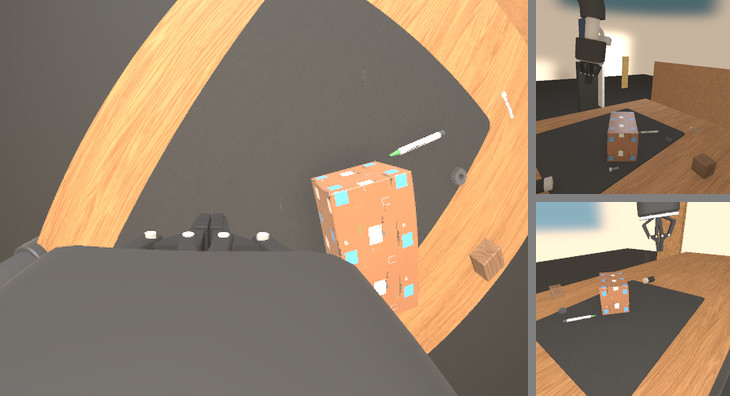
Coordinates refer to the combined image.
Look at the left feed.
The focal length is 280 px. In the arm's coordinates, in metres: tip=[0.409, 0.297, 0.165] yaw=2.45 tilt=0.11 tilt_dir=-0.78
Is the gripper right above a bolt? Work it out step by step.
Bolt: at (506, 101)
Spot straight below the gripper: (239, 180)
Offset right in the picture ≈ 0.390 m
Offset up in the picture ≈ 0.132 m
Picture right, in the arm's axes = (cos(yaw), sin(yaw)) = (cos(2.45), sin(2.45)) = (-0.770, 0.638)
Picture up, in the arm's axes = (-sin(yaw), cos(yaw)) = (-0.638, -0.770)
Move = offset right * picture right + offset up * picture up = 0.390 * (-0.770, 0.638) + 0.132 * (-0.638, -0.770) = (-0.385, 0.147) m
Goal = tip + move = (0.409, 0.297) + (-0.385, 0.147) = (0.024, 0.444) m
Distance to move = sqrt((-0.385)^2 + 0.147^2) = 0.412 m
Lined up (within 0.02 m)? 0.412 >= 0.02, so no
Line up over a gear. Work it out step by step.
Gear: at (459, 176)
Spot straight below the gripper: (239, 180)
Offset right in the picture ≈ 0.293 m
Offset up in the picture ≈ 0.016 m
Picture right, in the arm's axes = (cos(yaw), sin(yaw)) = (cos(2.45), sin(2.45)) = (-0.770, 0.638)
Picture up, in the arm's axes = (-sin(yaw), cos(yaw)) = (-0.638, -0.770)
Move = offset right * picture right + offset up * picture up = 0.293 * (-0.770, 0.638) + 0.016 * (-0.638, -0.770) = (-0.236, 0.175) m
Goal = tip + move = (0.409, 0.297) + (-0.236, 0.175) = (0.173, 0.472) m
Distance to move = sqrt((-0.236)^2 + 0.175^2) = 0.294 m
Lined up before the move (within 0.02 m)? 0.294 >= 0.02, so no
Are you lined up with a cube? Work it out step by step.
Cube: at (487, 259)
Spot straight below the gripper: (239, 180)
Offset right in the picture ≈ 0.357 m
Offset up in the picture ≈ -0.091 m
Picture right, in the arm's axes = (cos(yaw), sin(yaw)) = (cos(2.45), sin(2.45)) = (-0.770, 0.638)
Picture up, in the arm's axes = (-sin(yaw), cos(yaw)) = (-0.638, -0.770)
Move = offset right * picture right + offset up * picture up = 0.357 * (-0.770, 0.638) + (-0.091) * (-0.638, -0.770) = (-0.217, 0.298) m
Goal = tip + move = (0.409, 0.297) + (-0.217, 0.298) = (0.192, 0.595) m
Distance to move = sqrt((-0.217)^2 + 0.298^2) = 0.369 m
Lined up (within 0.02 m)? 0.369 >= 0.02, so no
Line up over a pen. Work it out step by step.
Pen: at (418, 143)
Spot straight below the gripper: (239, 180)
Offset right in the picture ≈ 0.215 m
Offset up in the picture ≈ 0.053 m
Picture right, in the arm's axes = (cos(yaw), sin(yaw)) = (cos(2.45), sin(2.45)) = (-0.770, 0.638)
Picture up, in the arm's axes = (-sin(yaw), cos(yaw)) = (-0.638, -0.770)
Move = offset right * picture right + offset up * picture up = 0.215 * (-0.770, 0.638) + 0.053 * (-0.638, -0.770) = (-0.199, 0.096) m
Goal = tip + move = (0.409, 0.297) + (-0.199, 0.096) = (0.210, 0.393) m
Distance to move = sqrt((-0.199)^2 + 0.096^2) = 0.221 m
Lined up before the move (within 0.02 m)? 0.221 >= 0.02, so no
